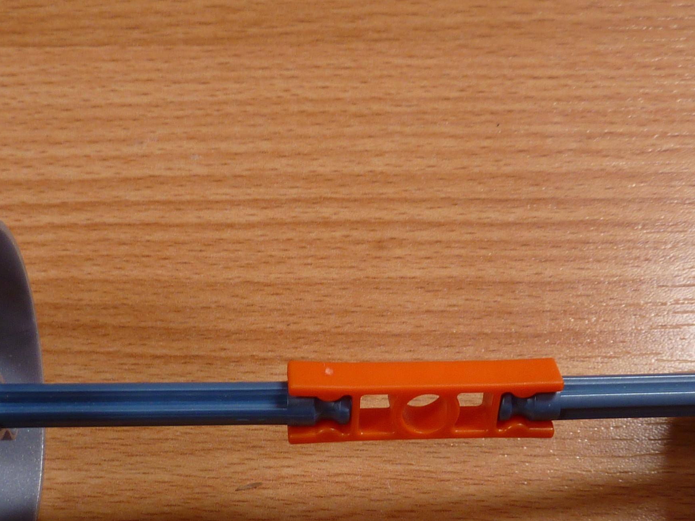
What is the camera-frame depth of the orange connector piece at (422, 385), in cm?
14.6
